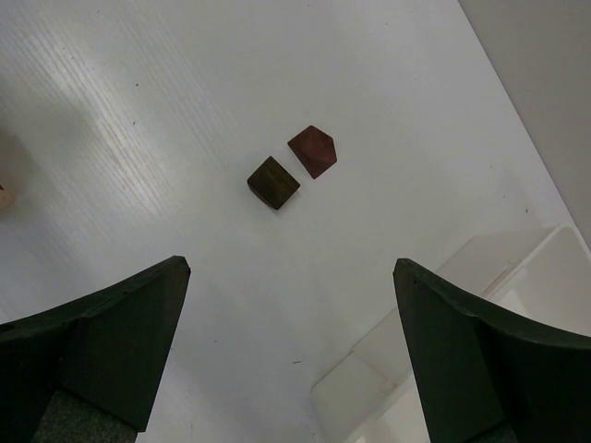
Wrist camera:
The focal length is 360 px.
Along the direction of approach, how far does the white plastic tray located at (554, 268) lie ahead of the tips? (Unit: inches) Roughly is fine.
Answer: 4 in
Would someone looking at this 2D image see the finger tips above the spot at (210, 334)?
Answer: Yes
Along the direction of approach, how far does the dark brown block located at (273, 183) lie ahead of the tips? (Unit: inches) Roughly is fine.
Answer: 5 in
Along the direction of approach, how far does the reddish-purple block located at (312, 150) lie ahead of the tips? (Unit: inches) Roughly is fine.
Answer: 7 in
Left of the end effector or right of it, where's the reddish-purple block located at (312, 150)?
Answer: Right
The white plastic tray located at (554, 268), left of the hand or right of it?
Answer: Right
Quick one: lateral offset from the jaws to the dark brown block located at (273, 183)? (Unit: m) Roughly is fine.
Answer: Left 0.02 m
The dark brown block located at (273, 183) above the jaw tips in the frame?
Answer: Yes
